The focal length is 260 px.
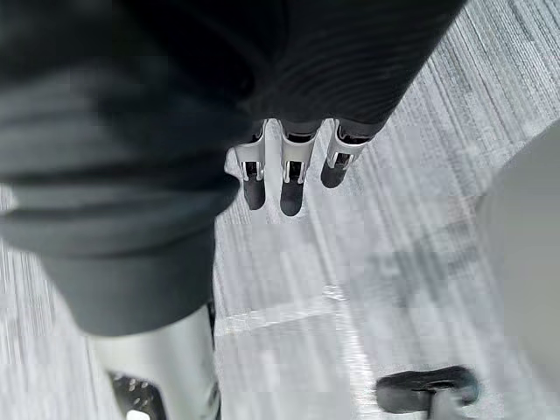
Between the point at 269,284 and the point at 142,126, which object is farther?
the point at 269,284

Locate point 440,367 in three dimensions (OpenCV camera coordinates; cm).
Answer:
(29.3, 25.9, 46.1)

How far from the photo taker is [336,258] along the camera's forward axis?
539 millimetres

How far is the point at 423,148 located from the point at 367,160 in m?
0.101

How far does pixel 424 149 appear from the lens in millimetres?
507

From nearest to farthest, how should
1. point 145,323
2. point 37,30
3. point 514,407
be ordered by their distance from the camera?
point 37,30 → point 145,323 → point 514,407

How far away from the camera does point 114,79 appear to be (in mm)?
39

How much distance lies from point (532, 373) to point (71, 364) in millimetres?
1124

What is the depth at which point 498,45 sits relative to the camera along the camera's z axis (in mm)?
484

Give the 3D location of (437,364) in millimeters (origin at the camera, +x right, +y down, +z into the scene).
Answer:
(289, 253, 463)

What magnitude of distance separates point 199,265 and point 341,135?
9.0 centimetres

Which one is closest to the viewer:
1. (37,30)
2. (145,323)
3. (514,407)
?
(37,30)

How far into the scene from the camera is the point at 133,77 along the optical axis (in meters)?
0.040

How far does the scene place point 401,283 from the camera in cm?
49.5

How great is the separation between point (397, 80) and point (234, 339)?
628 mm

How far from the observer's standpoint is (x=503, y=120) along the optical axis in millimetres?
469

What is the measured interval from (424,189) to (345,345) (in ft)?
1.105

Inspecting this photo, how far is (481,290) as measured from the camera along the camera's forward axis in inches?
17.69

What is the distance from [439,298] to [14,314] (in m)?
1.373

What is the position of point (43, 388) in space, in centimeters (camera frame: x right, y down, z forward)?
(-76.0, 55.3, 85.1)

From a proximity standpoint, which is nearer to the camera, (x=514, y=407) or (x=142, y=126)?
(x=142, y=126)

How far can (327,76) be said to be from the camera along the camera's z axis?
0.063 metres
